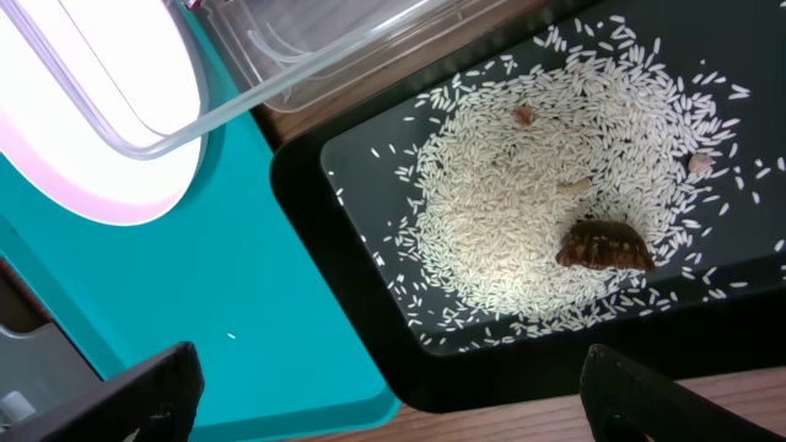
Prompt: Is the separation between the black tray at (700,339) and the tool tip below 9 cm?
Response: Nope.

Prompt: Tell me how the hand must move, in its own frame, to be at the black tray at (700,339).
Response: Right: 16.5 cm; down: 7.4 cm; forward: 9.4 cm.

